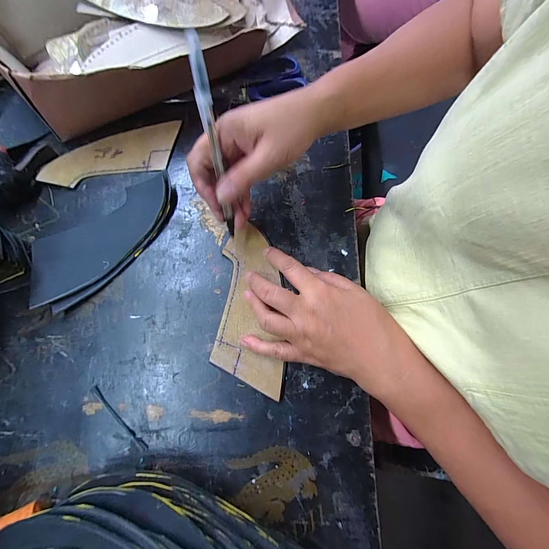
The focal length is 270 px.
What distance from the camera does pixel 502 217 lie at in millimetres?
158

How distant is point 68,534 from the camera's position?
0.599 ft

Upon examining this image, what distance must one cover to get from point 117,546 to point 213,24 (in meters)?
0.52

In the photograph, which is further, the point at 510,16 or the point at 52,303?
the point at 52,303

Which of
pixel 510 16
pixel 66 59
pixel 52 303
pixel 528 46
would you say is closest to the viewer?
pixel 528 46

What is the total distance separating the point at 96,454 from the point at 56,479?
3.7 centimetres

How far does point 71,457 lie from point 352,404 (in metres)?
0.26

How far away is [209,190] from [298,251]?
116 millimetres

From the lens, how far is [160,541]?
0.627 ft

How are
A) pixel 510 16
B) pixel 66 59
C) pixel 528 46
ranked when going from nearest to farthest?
1. pixel 528 46
2. pixel 510 16
3. pixel 66 59

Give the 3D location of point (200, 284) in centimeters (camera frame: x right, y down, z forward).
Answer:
(-8.0, 1.1, 29.4)

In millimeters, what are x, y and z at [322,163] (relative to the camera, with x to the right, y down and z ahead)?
(59, -138, 340)

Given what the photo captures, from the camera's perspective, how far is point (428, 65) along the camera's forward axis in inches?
10.25

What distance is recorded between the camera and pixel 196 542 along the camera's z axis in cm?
19.4

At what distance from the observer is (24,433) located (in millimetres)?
252

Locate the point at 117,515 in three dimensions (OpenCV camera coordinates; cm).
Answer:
(-11.2, 17.2, 19.5)

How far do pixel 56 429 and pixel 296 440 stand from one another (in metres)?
0.22

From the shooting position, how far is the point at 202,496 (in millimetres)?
219

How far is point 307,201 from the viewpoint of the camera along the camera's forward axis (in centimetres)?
32.4

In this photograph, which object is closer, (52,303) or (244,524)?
(244,524)

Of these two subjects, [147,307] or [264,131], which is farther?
[147,307]

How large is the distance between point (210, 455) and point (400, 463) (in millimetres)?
348

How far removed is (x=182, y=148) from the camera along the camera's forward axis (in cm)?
34.5
